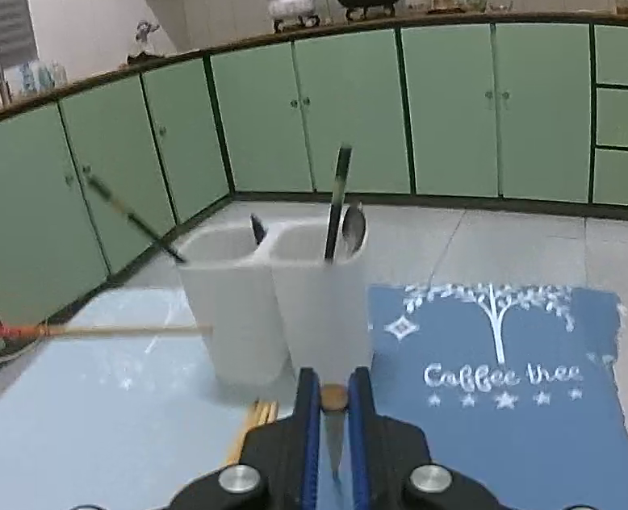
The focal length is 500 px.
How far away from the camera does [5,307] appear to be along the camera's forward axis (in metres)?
1.415

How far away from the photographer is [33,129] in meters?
1.432

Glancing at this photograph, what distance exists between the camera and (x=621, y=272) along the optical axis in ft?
4.450

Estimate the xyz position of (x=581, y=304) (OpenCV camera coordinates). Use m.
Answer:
(0.273, 0.050, 0.453)

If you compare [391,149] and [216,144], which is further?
[216,144]

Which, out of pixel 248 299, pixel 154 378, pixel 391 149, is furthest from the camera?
pixel 391 149

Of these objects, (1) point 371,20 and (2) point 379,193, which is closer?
(1) point 371,20

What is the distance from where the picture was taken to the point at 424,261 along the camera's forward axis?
5.370 ft

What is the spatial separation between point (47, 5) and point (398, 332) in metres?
2.359

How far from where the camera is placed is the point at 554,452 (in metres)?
0.299

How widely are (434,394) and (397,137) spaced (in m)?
1.711

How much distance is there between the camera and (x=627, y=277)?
52.13 inches

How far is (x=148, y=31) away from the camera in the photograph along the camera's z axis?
7.719ft

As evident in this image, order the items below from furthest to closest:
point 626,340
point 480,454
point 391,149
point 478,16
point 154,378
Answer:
point 391,149 > point 478,16 > point 626,340 > point 154,378 > point 480,454

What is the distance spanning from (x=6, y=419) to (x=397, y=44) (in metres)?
1.789

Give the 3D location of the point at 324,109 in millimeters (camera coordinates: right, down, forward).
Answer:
(44, -622, 2055)

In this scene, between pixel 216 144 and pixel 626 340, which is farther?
pixel 216 144

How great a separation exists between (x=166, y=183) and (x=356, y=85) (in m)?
0.901

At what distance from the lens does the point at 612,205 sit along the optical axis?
5.430 feet

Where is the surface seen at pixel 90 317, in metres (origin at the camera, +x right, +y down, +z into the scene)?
(-0.279, 0.077, 0.571)

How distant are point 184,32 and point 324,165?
4.541 ft

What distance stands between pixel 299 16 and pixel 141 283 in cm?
139.1

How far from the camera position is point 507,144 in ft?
5.764
